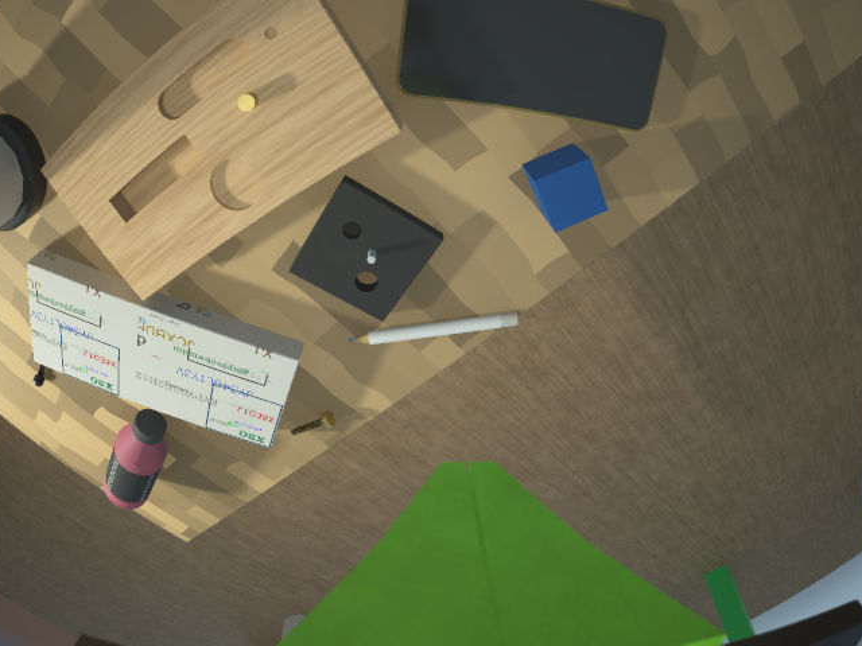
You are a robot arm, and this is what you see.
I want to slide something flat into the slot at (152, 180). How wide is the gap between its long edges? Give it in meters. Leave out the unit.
0.02
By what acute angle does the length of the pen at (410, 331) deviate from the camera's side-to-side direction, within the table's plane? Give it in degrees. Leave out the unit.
8
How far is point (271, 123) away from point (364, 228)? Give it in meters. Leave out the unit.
0.09
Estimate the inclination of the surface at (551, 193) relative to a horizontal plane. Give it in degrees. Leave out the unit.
0
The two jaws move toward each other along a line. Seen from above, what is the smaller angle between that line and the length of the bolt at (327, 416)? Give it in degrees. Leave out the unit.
26
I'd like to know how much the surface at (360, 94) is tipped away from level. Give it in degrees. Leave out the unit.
0
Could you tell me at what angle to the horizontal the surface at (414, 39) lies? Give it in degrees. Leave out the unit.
0
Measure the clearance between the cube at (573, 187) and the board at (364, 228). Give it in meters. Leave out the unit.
0.07
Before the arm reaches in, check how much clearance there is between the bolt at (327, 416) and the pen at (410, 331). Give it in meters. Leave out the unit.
0.07
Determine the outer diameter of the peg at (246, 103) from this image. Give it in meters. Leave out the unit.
0.01
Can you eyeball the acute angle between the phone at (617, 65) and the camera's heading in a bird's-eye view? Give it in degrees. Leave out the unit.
80
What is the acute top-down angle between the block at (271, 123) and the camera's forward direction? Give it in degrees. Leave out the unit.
64
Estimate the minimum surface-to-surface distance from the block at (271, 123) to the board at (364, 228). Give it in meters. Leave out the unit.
0.01
